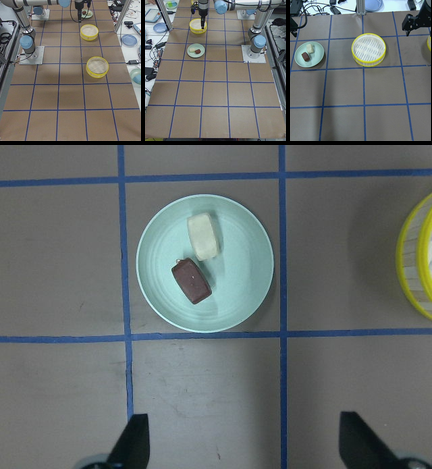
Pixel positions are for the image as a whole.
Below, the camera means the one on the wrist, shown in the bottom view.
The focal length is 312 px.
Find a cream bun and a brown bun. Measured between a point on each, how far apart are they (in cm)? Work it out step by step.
Cream bun: pixel (203, 237), depth ≈ 42.8 cm
Brown bun: pixel (191, 280), depth ≈ 43.3 cm
Difference in the image plane ≈ 6.1 cm
Depth difference = 43.3 - 42.8 = 0.5 cm
Distance = √(difference in the image plane² + depth difference²) = √(6.1² + 0.5²) = 6.1 cm
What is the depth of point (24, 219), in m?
0.475
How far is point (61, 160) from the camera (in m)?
0.468
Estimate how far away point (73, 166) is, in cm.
46.8
